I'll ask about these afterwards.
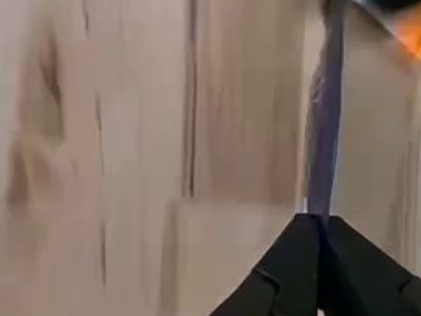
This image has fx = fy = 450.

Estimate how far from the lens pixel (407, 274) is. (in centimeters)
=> ~7.2 cm
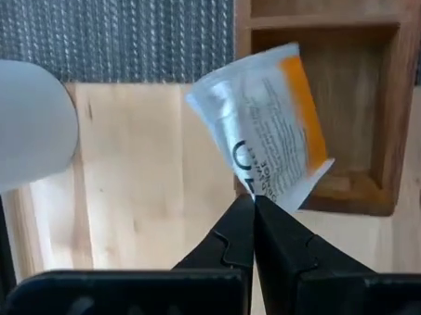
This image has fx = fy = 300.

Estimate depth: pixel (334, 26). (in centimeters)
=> ~12.6 cm
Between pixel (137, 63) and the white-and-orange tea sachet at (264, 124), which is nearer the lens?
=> the white-and-orange tea sachet at (264, 124)
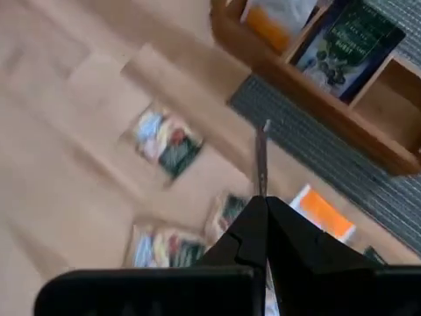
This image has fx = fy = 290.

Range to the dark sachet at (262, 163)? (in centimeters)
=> ~28.9 cm
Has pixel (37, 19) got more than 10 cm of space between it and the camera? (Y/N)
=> Y
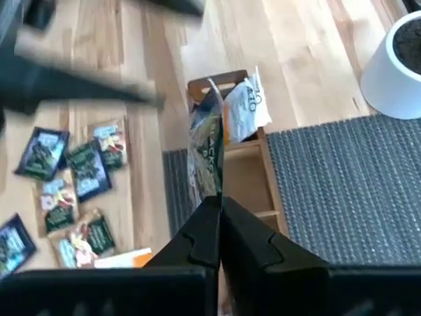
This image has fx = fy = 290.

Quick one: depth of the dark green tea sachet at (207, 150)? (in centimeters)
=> ~11.5 cm
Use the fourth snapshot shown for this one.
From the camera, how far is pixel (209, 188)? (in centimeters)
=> ~11.0 cm
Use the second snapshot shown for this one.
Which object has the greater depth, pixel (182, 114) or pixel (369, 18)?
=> pixel (182, 114)
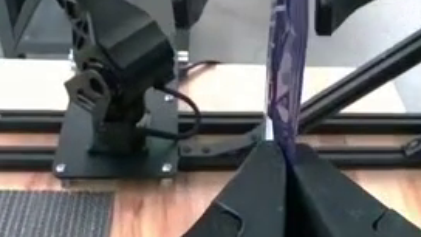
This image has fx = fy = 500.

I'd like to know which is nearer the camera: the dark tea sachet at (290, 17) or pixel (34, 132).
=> the dark tea sachet at (290, 17)
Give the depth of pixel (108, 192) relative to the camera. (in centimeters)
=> ~53.5 cm
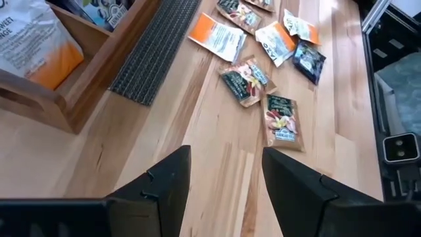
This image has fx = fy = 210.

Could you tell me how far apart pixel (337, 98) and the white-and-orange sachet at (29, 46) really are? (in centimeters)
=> ~40.7 cm
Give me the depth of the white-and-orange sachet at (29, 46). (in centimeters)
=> ~16.2 cm
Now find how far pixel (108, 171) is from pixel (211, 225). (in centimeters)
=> ~11.0 cm
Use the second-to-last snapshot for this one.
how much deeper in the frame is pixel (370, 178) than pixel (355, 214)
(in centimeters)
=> ~49.0 cm
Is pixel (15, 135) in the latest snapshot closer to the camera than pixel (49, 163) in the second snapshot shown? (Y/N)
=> Y
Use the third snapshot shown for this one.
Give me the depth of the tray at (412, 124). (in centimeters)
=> ~26.7 cm
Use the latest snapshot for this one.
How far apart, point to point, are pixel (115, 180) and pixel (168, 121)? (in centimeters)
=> ~7.7 cm
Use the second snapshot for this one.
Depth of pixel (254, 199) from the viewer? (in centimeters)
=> ~10.1 cm
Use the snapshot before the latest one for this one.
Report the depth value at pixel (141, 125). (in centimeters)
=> ~53.8 cm
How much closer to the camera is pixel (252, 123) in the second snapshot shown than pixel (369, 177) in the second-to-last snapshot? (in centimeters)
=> 45.2 cm
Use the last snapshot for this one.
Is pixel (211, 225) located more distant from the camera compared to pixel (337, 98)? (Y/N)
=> N
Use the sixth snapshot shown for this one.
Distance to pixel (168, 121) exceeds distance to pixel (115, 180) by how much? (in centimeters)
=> ~4.0 cm
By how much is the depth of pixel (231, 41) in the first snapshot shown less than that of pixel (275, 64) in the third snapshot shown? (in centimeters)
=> 9.9 cm
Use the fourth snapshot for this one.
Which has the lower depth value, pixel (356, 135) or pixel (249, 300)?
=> pixel (249, 300)
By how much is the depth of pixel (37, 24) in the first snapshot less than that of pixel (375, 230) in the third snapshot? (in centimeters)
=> 12.1 cm
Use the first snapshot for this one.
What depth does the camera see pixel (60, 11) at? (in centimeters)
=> ~14.6 cm
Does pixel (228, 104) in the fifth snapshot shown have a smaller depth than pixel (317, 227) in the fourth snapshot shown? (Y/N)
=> N
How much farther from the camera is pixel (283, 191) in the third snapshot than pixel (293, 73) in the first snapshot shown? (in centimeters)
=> 12.4 cm
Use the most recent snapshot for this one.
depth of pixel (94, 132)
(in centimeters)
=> ~19.8 cm
